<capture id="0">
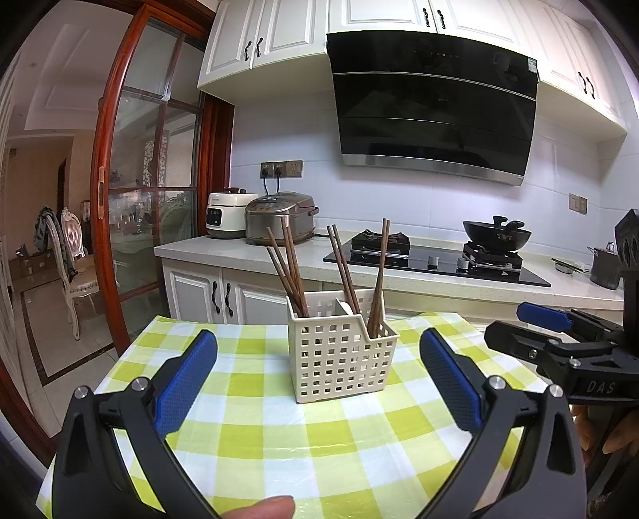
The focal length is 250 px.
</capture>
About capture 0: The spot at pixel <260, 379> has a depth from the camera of 36.8 cm.
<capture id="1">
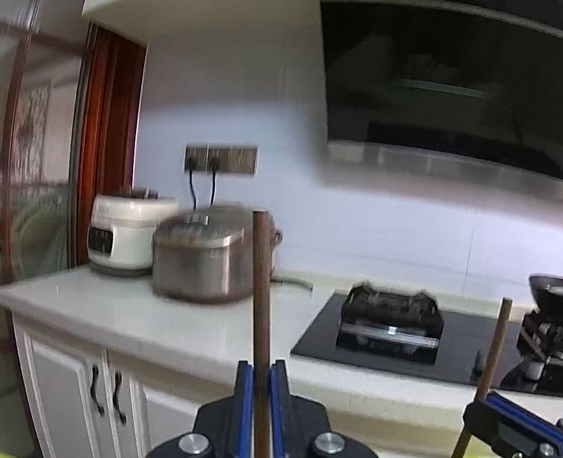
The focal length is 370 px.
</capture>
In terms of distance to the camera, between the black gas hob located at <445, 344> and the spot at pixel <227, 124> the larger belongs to the spot at pixel <227, 124>.
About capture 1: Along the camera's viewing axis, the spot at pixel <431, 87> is 78.7 cm out.
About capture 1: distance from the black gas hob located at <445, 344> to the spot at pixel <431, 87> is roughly 58.9 cm
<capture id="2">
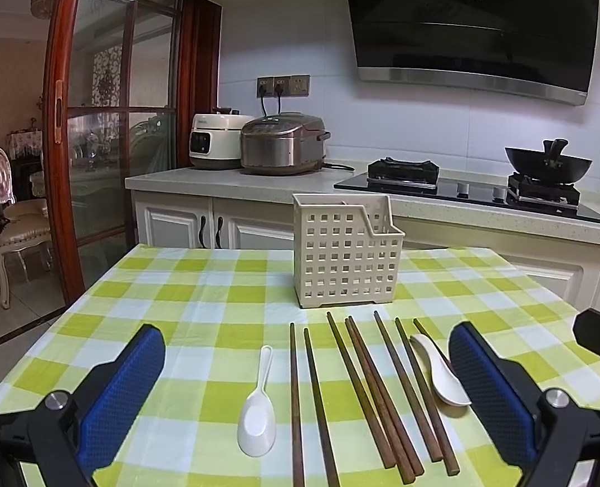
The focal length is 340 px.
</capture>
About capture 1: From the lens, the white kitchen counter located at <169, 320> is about 69.5 cm away.
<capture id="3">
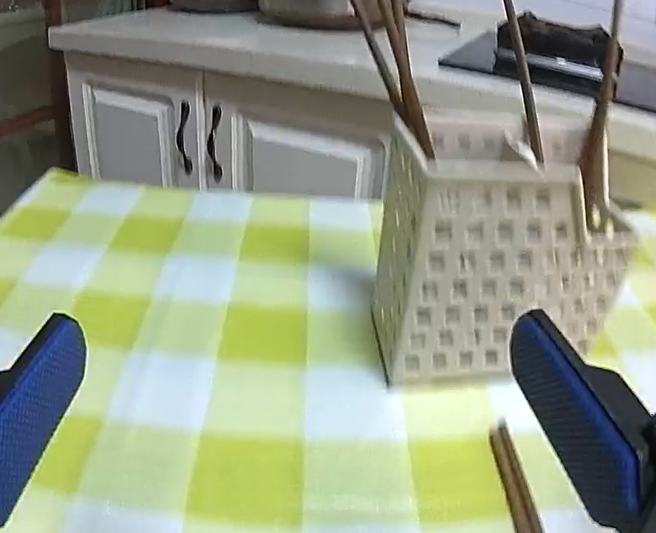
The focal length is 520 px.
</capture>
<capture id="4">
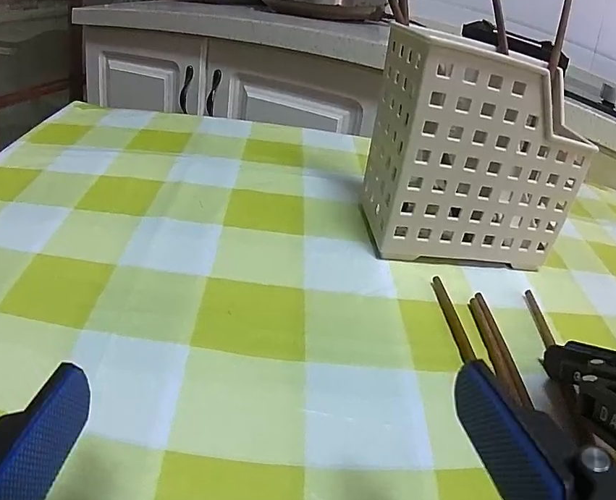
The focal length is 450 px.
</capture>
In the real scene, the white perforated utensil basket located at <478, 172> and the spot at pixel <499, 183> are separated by 1.9 cm, point to point.
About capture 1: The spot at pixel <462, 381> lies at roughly 51.0 cm from the camera.
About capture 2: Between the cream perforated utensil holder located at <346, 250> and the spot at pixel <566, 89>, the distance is 113.7 cm.
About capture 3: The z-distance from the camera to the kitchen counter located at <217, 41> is 75.0 cm.
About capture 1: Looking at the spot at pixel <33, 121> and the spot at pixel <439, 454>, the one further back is the spot at pixel <33, 121>.
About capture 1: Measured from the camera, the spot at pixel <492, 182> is 86.7 cm away.
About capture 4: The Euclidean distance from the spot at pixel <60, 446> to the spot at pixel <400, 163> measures 23.3 cm.
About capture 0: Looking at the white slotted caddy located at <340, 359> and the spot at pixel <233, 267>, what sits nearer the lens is the white slotted caddy located at <340, 359>.
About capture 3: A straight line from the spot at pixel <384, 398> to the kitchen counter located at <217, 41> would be 65.2 cm long.
